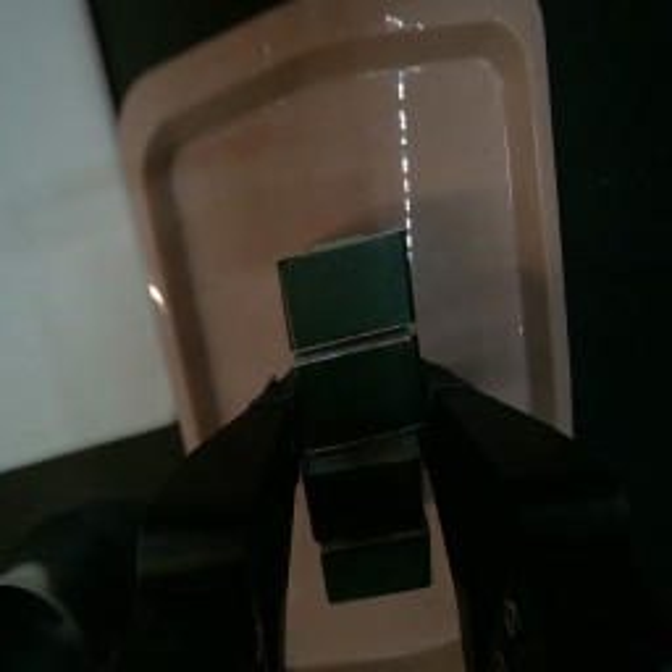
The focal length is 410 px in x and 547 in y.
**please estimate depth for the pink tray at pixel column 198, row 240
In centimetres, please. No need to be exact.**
17 centimetres or so.

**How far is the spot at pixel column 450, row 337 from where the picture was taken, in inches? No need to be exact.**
It's about 7 inches away.

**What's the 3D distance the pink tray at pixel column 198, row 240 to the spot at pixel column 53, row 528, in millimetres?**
It's about 122 millimetres.

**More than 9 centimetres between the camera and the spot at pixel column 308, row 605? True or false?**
True

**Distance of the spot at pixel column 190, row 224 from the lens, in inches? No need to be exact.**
I'd say 7 inches.

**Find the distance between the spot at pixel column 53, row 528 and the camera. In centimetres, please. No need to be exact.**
Estimated at 19 centimetres.

